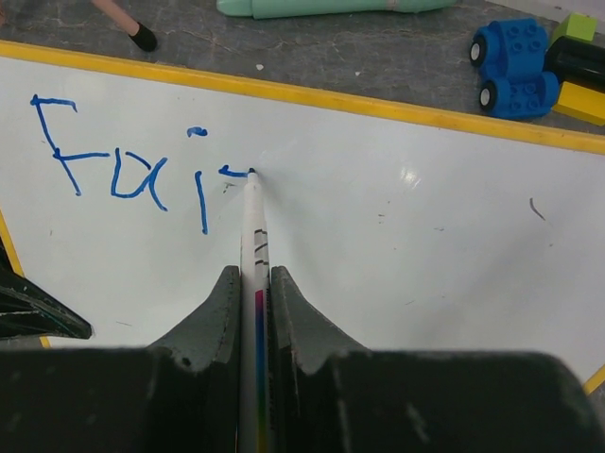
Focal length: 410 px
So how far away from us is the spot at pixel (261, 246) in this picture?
14.1 cm
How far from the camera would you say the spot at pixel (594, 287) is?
20.1 cm
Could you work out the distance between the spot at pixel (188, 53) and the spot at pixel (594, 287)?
38.4 cm
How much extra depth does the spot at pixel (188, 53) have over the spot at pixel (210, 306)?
30.5 cm
